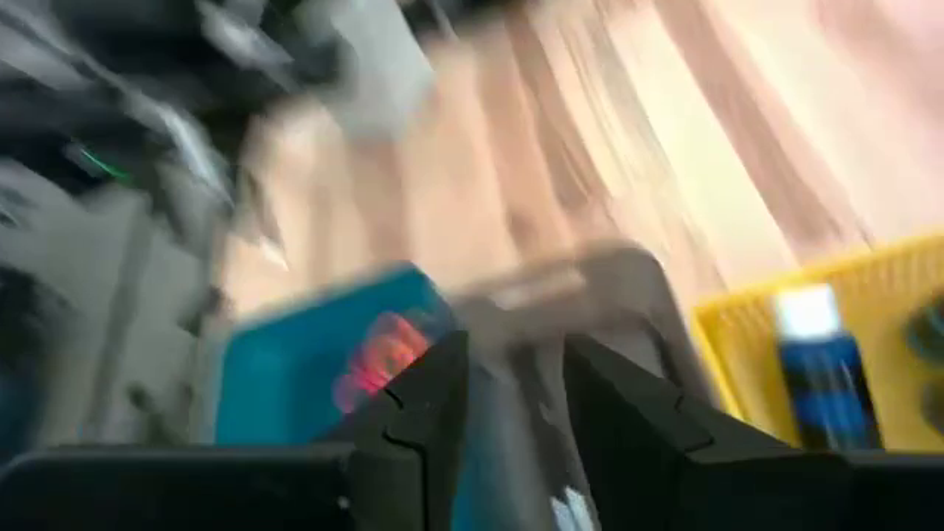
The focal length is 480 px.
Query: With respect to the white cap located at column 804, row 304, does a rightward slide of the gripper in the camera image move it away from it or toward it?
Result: Toward it
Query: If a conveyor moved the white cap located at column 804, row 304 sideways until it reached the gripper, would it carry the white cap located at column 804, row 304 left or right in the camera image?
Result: Left
